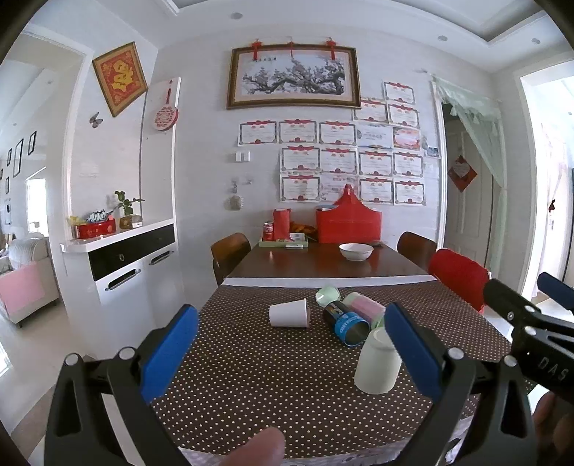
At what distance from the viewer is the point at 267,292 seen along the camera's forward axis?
734mm

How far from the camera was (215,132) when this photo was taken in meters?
1.55

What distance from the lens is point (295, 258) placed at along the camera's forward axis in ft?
3.66

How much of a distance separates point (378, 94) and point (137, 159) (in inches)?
80.67

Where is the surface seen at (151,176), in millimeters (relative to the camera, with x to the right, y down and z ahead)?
(-1136, -485, 1622)

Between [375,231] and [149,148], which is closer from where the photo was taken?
[375,231]

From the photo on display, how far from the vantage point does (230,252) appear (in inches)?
46.80

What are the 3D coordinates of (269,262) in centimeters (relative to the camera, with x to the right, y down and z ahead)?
(-8.2, 13.9, 106.0)

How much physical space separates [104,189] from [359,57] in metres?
2.20

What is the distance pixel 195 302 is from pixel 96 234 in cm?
108.4

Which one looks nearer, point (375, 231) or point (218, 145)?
point (375, 231)

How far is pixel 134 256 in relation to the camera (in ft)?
3.74

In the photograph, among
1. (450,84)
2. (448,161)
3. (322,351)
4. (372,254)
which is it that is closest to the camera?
(322,351)

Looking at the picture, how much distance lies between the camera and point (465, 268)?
28.55 inches

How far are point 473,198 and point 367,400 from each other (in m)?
2.45

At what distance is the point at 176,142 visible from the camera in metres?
1.59

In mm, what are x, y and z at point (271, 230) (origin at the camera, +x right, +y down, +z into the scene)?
(-99, -13, 1463)

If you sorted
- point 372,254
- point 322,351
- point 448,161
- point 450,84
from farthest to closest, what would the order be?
point 448,161, point 450,84, point 372,254, point 322,351

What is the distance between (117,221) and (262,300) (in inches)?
50.03

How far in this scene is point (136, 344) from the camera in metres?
1.05

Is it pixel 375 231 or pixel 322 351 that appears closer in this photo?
pixel 322 351

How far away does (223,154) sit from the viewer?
157.9 centimetres

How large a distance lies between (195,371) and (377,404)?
13.40 inches
